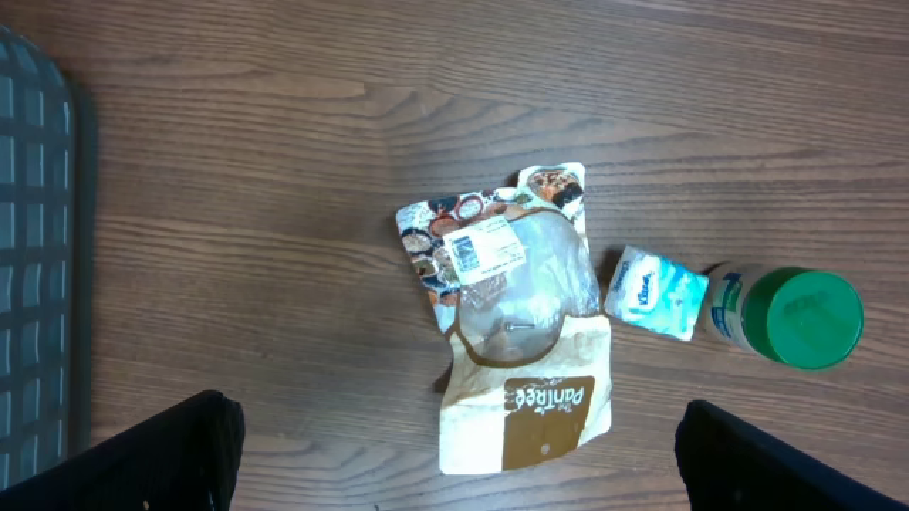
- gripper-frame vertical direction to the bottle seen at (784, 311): down
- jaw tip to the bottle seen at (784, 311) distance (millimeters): 289
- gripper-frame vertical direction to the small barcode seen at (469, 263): down
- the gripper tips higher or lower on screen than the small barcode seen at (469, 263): lower
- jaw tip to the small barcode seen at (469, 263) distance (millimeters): 222
